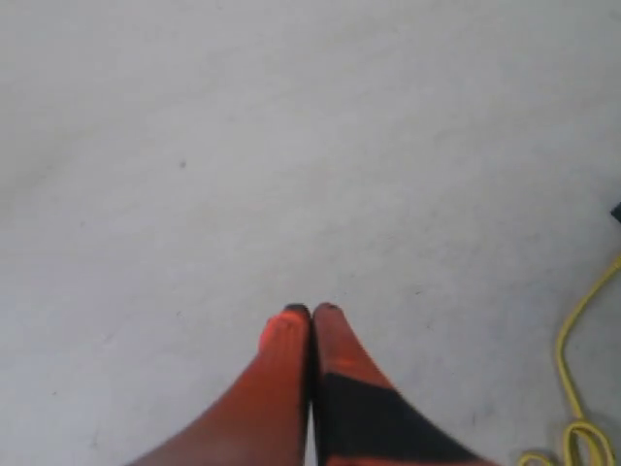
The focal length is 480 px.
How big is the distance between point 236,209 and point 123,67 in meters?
0.149

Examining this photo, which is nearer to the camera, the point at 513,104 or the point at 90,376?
the point at 90,376

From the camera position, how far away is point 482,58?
0.395m

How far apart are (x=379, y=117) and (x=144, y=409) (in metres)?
0.267

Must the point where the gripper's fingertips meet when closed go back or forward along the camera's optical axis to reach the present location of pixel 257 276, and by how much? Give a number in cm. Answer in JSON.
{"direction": "forward", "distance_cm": 22.0}

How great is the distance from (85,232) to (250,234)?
0.117m

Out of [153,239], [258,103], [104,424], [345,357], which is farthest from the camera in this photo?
[258,103]

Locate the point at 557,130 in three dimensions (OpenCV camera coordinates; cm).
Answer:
(19.5, -6.4, 37.9)

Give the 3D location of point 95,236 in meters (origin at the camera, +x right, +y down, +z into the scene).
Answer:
(-0.152, 0.018, 0.344)

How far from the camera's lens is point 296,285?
1.109 feet

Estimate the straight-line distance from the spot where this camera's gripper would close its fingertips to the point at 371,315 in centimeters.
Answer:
22.2

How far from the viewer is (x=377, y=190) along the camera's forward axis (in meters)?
0.360

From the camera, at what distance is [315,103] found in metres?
0.379

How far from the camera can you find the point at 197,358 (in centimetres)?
32.2

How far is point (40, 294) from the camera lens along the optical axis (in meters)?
0.331

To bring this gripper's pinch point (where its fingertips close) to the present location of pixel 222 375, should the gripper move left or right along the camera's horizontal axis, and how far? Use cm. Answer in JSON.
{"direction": "left", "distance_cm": 5.9}

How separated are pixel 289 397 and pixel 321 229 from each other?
0.903ft

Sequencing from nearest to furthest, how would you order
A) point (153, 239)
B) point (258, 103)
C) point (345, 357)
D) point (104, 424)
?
point (345, 357), point (104, 424), point (153, 239), point (258, 103)

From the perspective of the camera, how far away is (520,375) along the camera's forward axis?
32.5 centimetres

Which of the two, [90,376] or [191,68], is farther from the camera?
[191,68]

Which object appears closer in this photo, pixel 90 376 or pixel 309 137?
pixel 90 376

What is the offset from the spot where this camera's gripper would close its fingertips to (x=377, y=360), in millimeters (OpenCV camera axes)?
(45, 69, 206)

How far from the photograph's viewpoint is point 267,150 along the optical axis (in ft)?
1.203

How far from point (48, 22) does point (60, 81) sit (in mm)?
55

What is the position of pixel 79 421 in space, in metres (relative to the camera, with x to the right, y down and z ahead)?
(-0.147, 0.134, 0.309)

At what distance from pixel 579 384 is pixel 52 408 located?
347 millimetres

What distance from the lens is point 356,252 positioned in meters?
0.346
